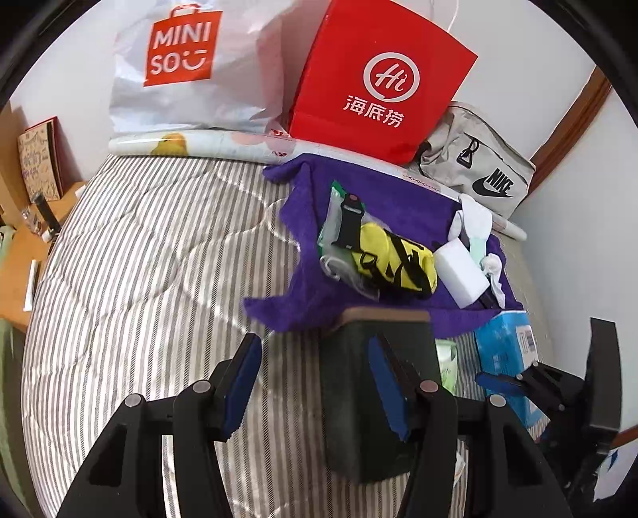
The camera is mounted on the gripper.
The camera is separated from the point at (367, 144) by 35 cm.
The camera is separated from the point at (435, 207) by 35 cm.
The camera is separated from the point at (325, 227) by 24 cm.
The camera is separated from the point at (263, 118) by 27 cm.
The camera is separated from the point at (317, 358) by 20 cm.
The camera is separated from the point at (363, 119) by 31 cm.
